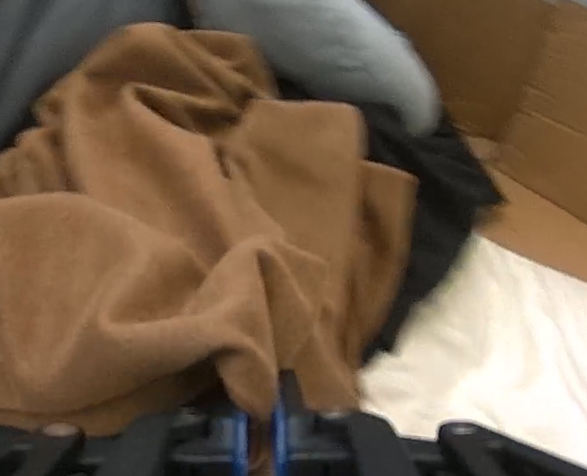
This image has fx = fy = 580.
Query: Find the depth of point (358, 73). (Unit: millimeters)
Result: roughly 413 millimeters
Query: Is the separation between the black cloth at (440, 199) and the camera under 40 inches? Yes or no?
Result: yes
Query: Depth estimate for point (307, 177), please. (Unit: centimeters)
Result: roughly 33 centimeters
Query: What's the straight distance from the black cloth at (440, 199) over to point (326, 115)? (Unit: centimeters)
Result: roughly 12 centimeters
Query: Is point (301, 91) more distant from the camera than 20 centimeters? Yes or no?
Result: yes
